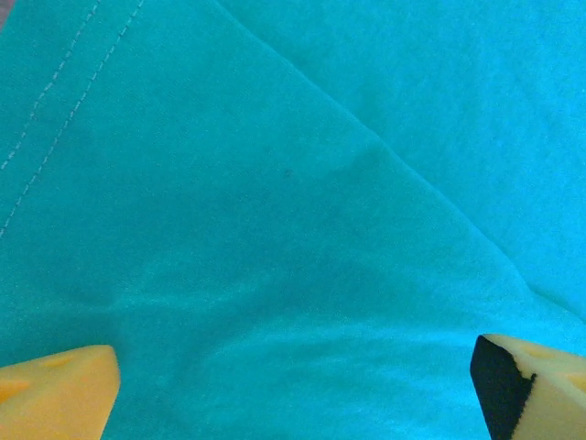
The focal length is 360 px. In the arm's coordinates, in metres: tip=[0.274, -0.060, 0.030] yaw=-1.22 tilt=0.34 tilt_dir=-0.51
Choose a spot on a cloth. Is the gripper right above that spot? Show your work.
Cloth: at (287, 201)
Going straight down, the gripper lands at: (277, 318)
Error right in the picture ≈ 0.005 m
Error up in the picture ≈ 0.037 m
Picture right, in the arm's axes = (cos(yaw), sin(yaw)) = (cos(-1.22), sin(-1.22)) = (0.344, -0.939)
Picture up, in the arm's axes = (-sin(yaw), cos(yaw)) = (0.939, 0.344)
Move = error right × picture right + error up × picture up = 0.005 × (0.344, -0.939) + 0.037 × (0.939, 0.344) = (0.036, 0.008) m
Target = tip + move = (0.274, -0.060) + (0.036, 0.008) = (0.310, -0.052) m
Distance to move = √(0.036² + 0.008²) = 0.037 m
Lined up (within 0.02 m)? 0.037 ≥ 0.02, so no
